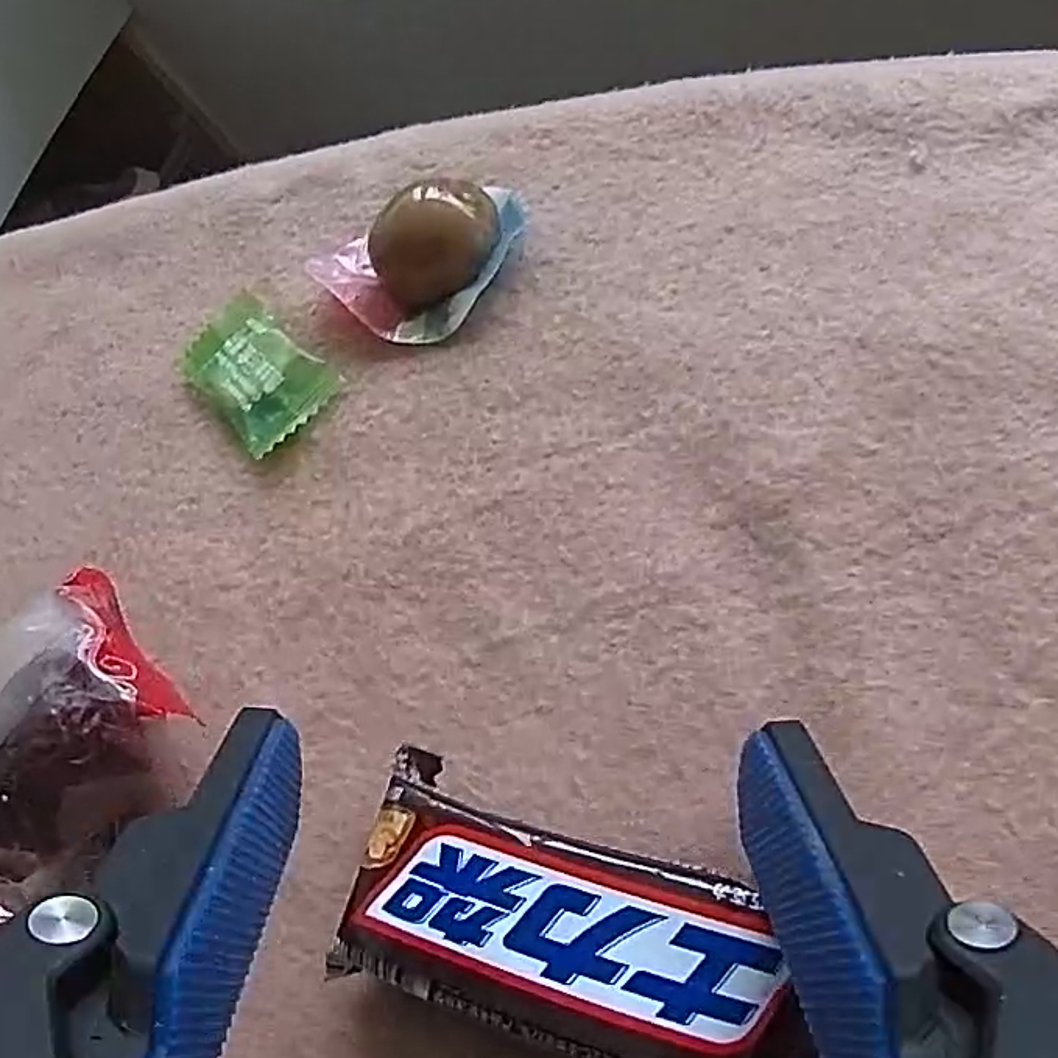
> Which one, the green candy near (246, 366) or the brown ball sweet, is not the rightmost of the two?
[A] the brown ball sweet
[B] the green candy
B
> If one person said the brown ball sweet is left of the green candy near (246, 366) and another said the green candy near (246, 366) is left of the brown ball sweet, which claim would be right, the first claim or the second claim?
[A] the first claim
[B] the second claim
B
